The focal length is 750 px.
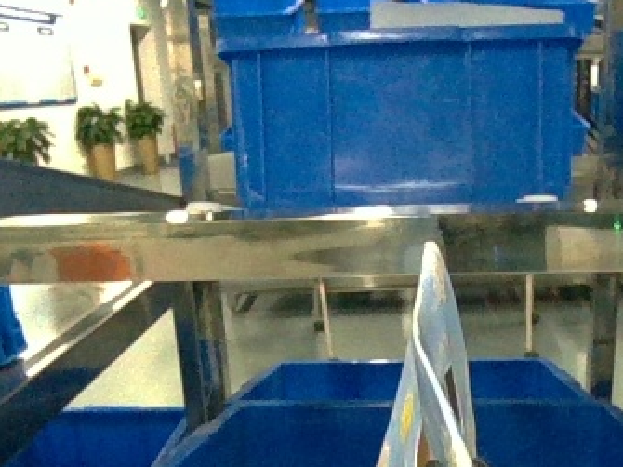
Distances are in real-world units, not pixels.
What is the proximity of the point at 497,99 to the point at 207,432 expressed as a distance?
0.47m

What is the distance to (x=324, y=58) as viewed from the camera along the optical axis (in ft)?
2.48

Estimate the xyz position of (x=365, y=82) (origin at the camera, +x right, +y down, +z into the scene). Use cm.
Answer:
(5.4, -14.6, 75.1)

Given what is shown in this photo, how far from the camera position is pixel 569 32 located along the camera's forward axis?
697 mm

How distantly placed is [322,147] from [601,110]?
1.785 feet

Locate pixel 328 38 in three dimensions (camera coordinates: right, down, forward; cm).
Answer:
(1.7, -18.4, 73.7)

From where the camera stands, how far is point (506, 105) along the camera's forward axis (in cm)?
72.8

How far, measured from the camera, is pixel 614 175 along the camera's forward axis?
1092mm

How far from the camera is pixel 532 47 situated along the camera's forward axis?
718 mm

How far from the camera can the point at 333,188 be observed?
2.519 feet

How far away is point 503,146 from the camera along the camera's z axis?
2.403 feet

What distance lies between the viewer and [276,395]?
47.74 inches

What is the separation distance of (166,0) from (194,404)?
2.147 feet

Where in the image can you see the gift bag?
(430, 371)

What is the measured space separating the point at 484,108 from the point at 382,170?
4.56 inches
